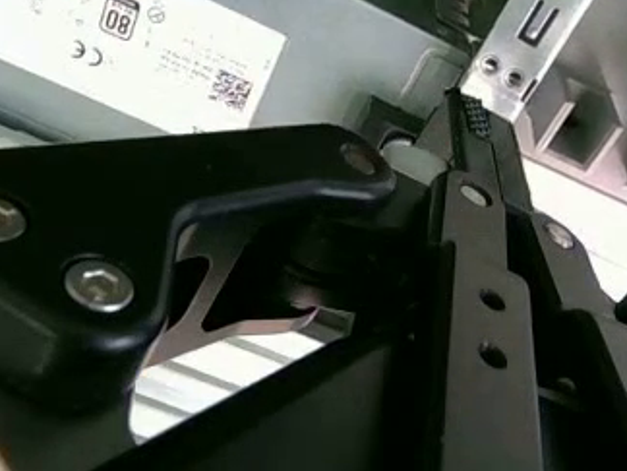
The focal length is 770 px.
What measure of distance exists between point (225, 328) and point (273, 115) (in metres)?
0.123

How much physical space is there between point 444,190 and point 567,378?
35 mm

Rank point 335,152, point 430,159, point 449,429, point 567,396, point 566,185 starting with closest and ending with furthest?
point 449,429 → point 567,396 → point 335,152 → point 430,159 → point 566,185

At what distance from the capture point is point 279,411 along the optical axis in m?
0.076

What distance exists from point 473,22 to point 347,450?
16.9cm

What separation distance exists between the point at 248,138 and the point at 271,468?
0.169 ft

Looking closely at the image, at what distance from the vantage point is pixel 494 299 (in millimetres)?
94

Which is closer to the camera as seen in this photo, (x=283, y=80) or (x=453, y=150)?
(x=453, y=150)

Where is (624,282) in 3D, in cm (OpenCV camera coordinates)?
(17.8, 2.7, 42.3)

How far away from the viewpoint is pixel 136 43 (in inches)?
8.34

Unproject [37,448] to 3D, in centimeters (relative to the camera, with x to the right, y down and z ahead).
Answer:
(-2.4, 1.9, 7.2)

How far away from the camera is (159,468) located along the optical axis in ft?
0.217

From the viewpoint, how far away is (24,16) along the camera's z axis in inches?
8.35

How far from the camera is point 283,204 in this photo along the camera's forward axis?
0.101m

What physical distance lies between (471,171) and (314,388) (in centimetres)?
6.2

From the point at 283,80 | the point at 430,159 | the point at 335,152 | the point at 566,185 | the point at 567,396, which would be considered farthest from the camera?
the point at 566,185

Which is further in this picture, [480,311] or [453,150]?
[453,150]

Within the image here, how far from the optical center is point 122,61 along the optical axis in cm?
21.5

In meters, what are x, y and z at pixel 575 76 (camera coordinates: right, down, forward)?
(0.126, -0.076, 0.353)

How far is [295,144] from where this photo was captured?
0.365ft

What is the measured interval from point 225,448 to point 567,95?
0.957 ft

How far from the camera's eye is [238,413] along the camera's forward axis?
0.075 metres

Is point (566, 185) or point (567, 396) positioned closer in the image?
point (567, 396)
